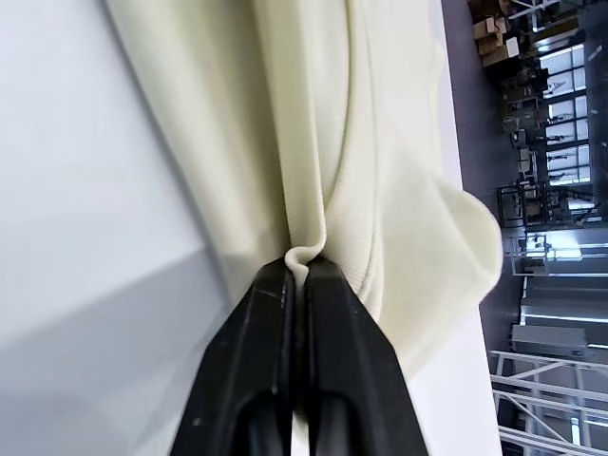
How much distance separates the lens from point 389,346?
62 mm

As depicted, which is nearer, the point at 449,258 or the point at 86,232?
the point at 86,232

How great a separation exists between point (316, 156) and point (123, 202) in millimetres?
51

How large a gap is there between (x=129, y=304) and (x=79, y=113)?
0.044m

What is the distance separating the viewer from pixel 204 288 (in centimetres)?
8.1

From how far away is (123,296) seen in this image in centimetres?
6.7

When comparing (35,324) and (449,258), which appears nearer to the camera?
(35,324)

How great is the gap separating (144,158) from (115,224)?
0.060 feet

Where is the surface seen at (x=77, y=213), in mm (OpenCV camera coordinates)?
(-48, -6, 61)

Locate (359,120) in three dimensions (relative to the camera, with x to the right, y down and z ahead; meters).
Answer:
(0.019, -0.041, 0.096)

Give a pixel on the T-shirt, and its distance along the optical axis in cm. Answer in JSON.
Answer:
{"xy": [332, 114], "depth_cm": 9.0}

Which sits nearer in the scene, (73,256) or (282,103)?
(73,256)

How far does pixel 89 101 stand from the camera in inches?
2.52

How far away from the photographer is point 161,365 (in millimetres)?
74

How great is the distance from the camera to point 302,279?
81 mm

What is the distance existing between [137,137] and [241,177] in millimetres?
27

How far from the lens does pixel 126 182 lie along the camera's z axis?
6.9cm

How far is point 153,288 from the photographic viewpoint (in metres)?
0.072
